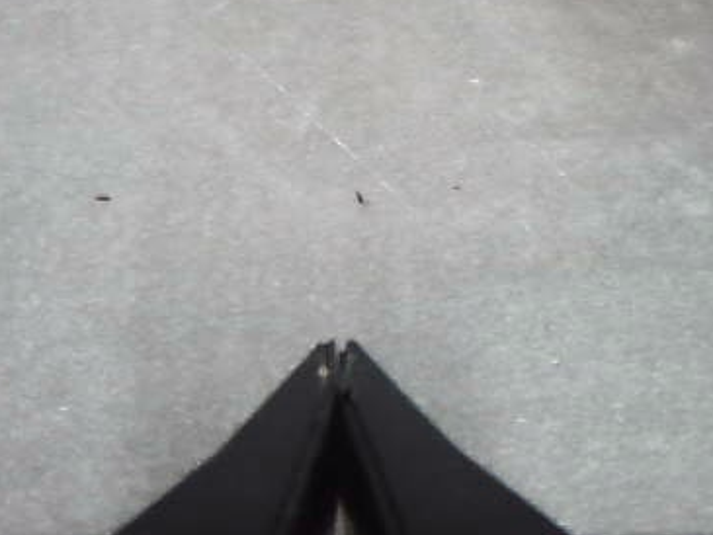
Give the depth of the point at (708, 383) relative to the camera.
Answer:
About 216 millimeters.
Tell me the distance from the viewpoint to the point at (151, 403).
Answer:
About 207 millimeters.
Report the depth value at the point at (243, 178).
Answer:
About 254 millimeters.
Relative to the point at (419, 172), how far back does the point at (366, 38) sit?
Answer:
About 42 millimeters.
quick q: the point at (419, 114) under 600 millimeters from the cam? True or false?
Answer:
True.
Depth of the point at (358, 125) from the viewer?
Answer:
About 270 millimeters.
